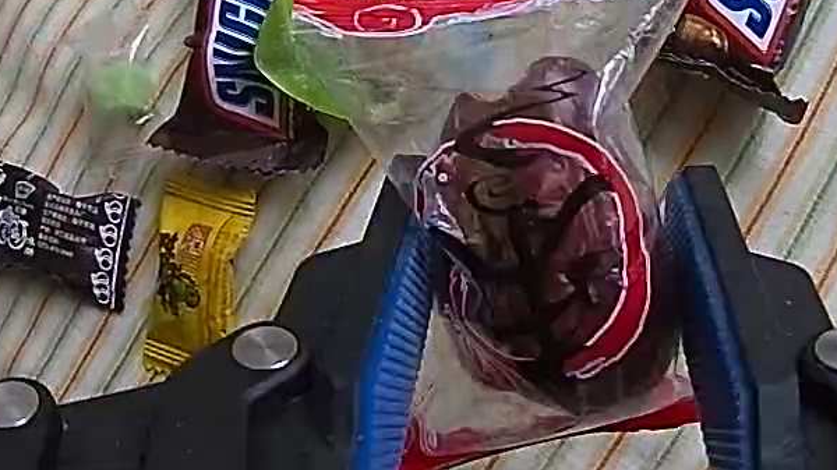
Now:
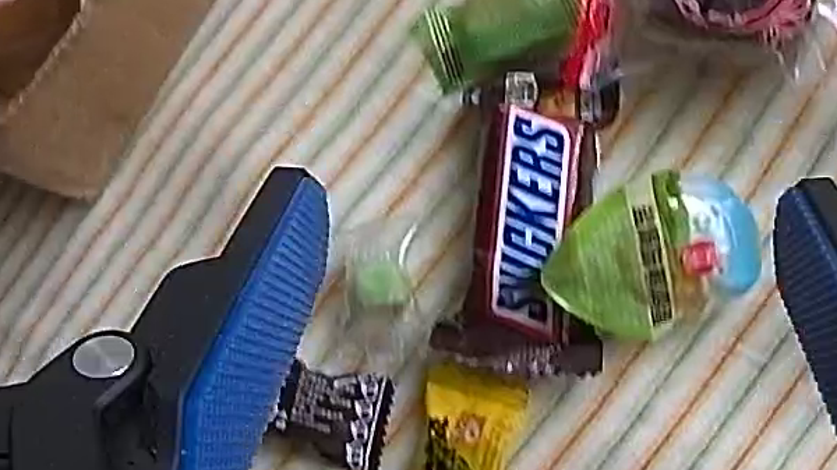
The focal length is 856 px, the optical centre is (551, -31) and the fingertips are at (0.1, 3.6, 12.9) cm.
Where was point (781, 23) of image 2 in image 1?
out of view
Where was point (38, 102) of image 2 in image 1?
out of view
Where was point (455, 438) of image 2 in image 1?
[181, 253]
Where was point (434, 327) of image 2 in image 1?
[162, 128]
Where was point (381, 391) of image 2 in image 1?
[125, 212]
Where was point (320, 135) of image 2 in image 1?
out of view
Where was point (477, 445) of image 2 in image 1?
[201, 258]
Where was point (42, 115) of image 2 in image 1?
out of view
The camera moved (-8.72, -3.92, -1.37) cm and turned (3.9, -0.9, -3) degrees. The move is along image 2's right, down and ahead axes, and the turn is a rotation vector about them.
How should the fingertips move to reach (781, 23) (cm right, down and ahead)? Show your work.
Same point in image 1: out of view, so can't triangulate
Depth ~ 18.6 cm
Right of the camera = (x - centre x) * depth / focal length = (781 - 551) * 18.6 / 856 = 5.0 cm
Down from the camera = (y - centre y) * depth / focal length = (23 - (-31)) * 18.6 / 856 = 1.2 cm
From the fingertips = (right, down, depth) - fingertips = (5.0, 1.2, 18.6) - (0.1, 3.6, 12.9) = (4.9, -2.4, 5.7) cm
Between the fingers? no
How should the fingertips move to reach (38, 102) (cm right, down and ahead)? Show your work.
Same point in image 1: out of view, so can't triangulate
Depth ~ 17.6 cm
Right of the camera ~ -12.3 cm
Down from the camera ~ 3.2 cm
From the fingertips = (right, down, depth) - fingertips = (-12.3, 3.2, 17.6) - (0.1, 3.6, 12.9) = (-12.4, -0.4, 4.7) cm
Between the fingers? no
